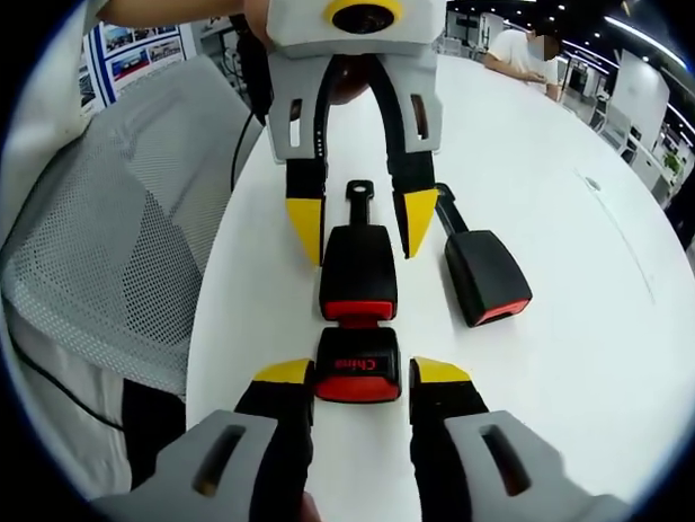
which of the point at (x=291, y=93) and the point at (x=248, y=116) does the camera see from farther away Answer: point at (x=248, y=116)
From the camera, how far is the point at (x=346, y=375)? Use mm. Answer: 119
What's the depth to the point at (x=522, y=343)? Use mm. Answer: 148
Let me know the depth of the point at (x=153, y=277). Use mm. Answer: 165
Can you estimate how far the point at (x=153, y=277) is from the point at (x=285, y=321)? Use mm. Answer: 133
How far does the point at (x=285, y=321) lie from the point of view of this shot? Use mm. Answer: 173
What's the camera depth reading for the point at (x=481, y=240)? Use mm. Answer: 171
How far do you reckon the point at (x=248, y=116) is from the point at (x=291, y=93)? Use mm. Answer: 338
